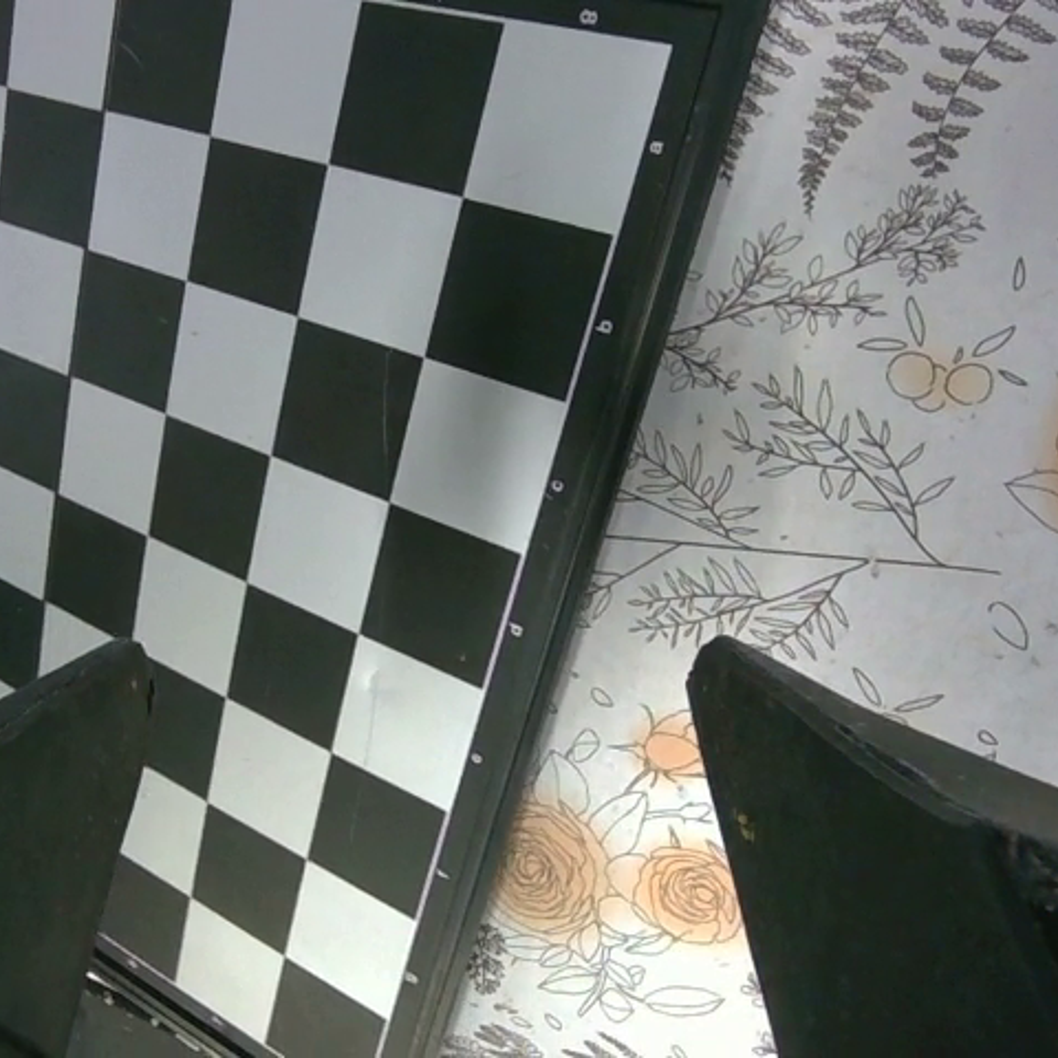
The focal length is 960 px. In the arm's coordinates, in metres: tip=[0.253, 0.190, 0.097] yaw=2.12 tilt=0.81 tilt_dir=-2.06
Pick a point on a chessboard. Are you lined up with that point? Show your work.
Chessboard: pixel (219, 270)
Spot straight below the gripper: (583, 561)
Error right in the picture ≈ -0.096 m
Error up in the picture ≈ 0.068 m
Picture right, in the arm's axes = (cos(yaw), sin(yaw)) = (cos(2.12), sin(2.12)) = (-0.522, 0.853)
Picture up, in the arm's axes = (-sin(yaw), cos(yaw)) = (-0.853, -0.522)
Move = error right × picture right + error up × picture up = -0.096 × (-0.522, 0.853) + 0.068 × (-0.853, -0.522) = (-0.008, -0.117) m
Goal = tip + move = (0.253, 0.190) + (-0.008, -0.117) = (0.245, 0.073) m
Length of the move = √((-0.008)² + (-0.117)²) = 0.117 m
Lined up (within 0.02 m)? 0.117 ≥ 0.02, so no
